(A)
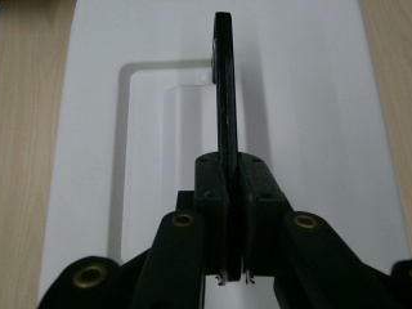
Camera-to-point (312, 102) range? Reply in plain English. As far as I can tell, point (312, 102) is 17.2 centimetres from the camera.
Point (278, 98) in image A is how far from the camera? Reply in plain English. Relative to the camera, point (278, 98) in image A sits at a depth of 17.5 centimetres.
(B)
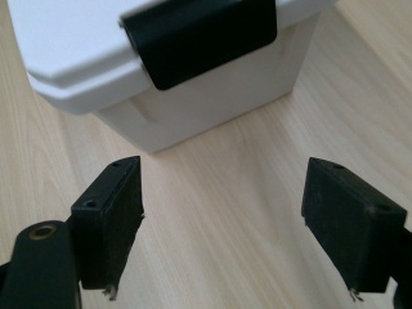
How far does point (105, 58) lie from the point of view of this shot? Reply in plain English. Point (105, 58) lies at roughly 12.2 centimetres from the camera.
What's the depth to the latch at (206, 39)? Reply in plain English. From the lens, the latch at (206, 39) is about 12.6 centimetres away.
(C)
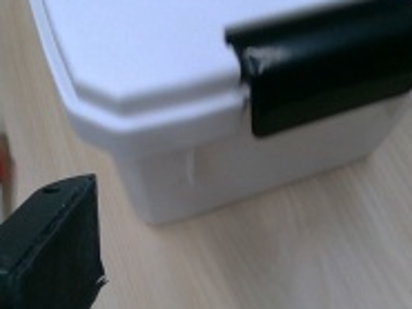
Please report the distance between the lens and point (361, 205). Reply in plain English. The camera is separated from point (361, 205) by 29.1 centimetres.
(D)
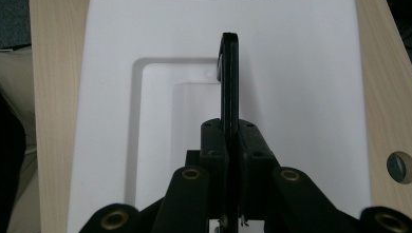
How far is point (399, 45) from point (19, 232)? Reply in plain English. The segment joining point (399, 45) and point (19, 232) has a length of 70.9 centimetres.
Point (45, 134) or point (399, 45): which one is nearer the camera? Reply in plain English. From the camera's viewpoint, the closer of point (45, 134) and point (399, 45) is point (45, 134).
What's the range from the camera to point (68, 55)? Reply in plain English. From the viewpoint of this photo, point (68, 55) is 33.9 centimetres away.
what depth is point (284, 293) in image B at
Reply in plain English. As far as I can tell, point (284, 293) in image B is 21.7 centimetres from the camera.
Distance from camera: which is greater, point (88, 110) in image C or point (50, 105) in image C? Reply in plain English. For point (88, 110) in image C versus point (50, 105) in image C, the deeper object is point (50, 105) in image C.
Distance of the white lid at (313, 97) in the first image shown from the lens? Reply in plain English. The white lid at (313, 97) in the first image shown sits 17.3 centimetres from the camera.
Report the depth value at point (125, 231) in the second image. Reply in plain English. The distance from the camera to point (125, 231) in the second image is 8.2 centimetres.
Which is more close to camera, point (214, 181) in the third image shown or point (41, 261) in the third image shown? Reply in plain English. Of point (41, 261) in the third image shown and point (214, 181) in the third image shown, the one nearer the lens is point (41, 261) in the third image shown.
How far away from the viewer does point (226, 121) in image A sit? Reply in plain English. The distance between the lens and point (226, 121) in image A is 10.6 centimetres.
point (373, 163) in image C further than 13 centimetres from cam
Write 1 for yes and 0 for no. 1
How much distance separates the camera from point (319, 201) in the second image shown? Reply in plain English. The distance from the camera to point (319, 201) in the second image shown is 9.3 centimetres.
